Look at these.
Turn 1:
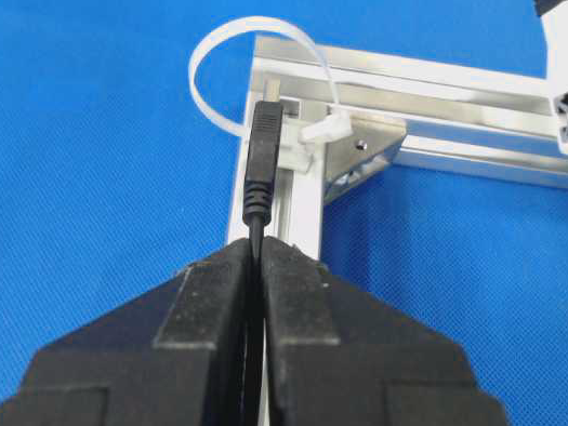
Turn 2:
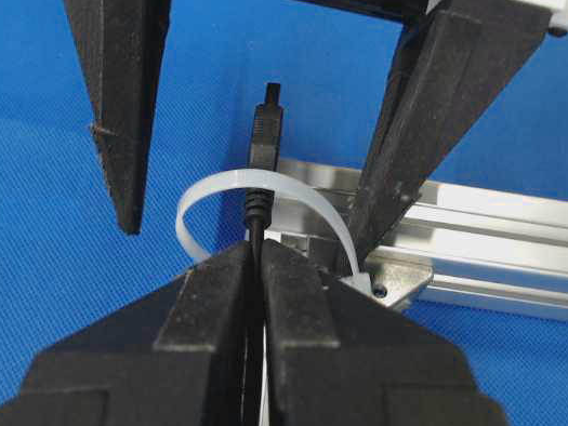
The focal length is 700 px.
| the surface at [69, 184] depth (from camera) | 23.8 cm |
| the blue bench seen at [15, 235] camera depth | 22.5 cm |
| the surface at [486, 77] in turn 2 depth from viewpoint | 13.5 cm |
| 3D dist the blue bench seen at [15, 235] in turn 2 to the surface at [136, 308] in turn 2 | 13.4 cm |
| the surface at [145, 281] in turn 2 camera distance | 22.1 cm |
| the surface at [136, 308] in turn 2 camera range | 10.7 cm |
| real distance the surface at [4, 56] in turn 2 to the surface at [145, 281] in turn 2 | 11.4 cm |
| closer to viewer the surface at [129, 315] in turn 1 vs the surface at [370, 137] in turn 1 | the surface at [129, 315] in turn 1 |
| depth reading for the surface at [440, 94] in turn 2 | 13.7 cm |
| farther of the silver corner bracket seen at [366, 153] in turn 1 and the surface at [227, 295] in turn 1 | the silver corner bracket seen at [366, 153] in turn 1 |
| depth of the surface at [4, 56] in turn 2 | 26.8 cm |
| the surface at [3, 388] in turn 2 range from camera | 19.7 cm |
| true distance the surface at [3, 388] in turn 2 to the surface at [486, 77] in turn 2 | 15.3 cm |
